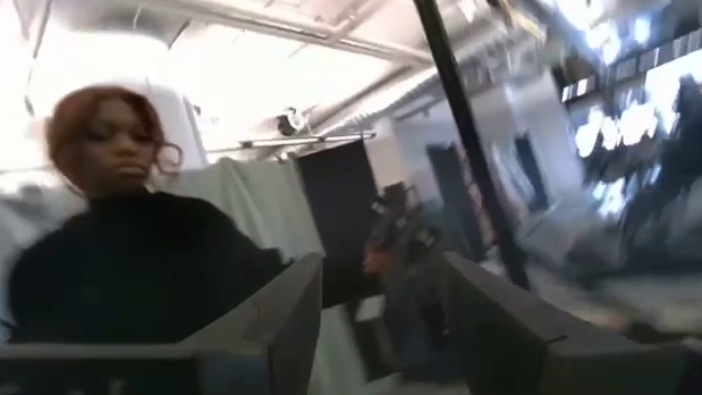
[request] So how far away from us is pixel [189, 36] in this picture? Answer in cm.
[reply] 346.3
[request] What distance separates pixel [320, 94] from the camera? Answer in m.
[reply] 4.887
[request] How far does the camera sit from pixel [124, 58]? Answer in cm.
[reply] 304.5
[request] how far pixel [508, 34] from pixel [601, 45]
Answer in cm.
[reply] 101.1
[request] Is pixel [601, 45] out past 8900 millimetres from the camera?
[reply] No.
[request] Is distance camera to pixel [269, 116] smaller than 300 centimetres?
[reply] No.
